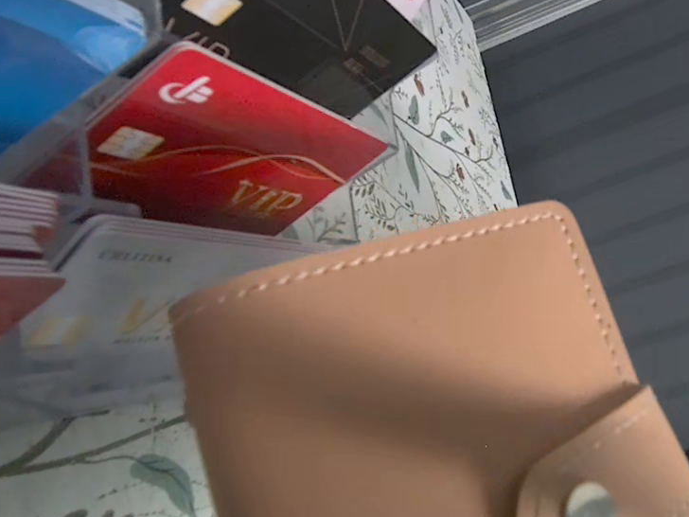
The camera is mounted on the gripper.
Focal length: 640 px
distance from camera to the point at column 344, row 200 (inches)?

Roughly 13.3 in.

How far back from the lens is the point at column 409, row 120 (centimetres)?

About 45.5 cm.

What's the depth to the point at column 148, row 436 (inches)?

It's roughly 8.1 in from the lens.

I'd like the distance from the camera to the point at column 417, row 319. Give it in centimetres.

It's 9.9 cm away.

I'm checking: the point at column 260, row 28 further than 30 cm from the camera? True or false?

False

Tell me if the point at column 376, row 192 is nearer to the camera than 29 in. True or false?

True

